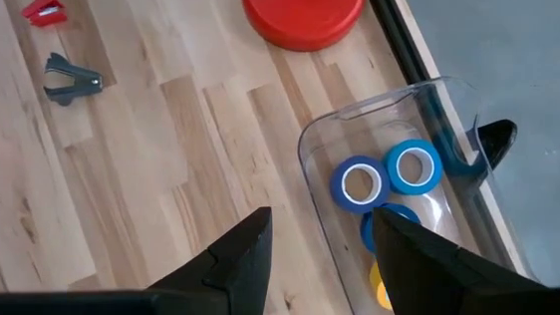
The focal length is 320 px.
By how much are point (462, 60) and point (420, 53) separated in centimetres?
111.7

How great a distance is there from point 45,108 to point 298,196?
305 mm

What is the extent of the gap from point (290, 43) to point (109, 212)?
0.279 m

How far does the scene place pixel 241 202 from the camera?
36.6 centimetres

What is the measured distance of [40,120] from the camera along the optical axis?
0.375m

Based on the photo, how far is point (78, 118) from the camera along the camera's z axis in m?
0.376

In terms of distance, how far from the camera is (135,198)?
0.365m

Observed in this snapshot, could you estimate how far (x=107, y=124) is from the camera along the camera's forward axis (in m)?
0.375

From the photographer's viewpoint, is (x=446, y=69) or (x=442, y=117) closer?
(x=442, y=117)

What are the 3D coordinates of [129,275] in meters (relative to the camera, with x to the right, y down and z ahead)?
(-0.164, 0.129, 0.355)

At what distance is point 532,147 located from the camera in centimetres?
123.2

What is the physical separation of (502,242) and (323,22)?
31.8 centimetres

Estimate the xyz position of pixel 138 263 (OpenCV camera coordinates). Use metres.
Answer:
(-0.155, 0.116, 0.356)

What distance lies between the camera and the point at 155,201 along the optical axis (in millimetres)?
365

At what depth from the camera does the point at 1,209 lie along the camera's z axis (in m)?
0.361

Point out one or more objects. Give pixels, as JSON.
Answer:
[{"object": "yellow roll", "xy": [382, 286]}]

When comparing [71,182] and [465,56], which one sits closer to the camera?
[71,182]

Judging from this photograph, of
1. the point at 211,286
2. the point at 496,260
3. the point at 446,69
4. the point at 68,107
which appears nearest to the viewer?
the point at 211,286
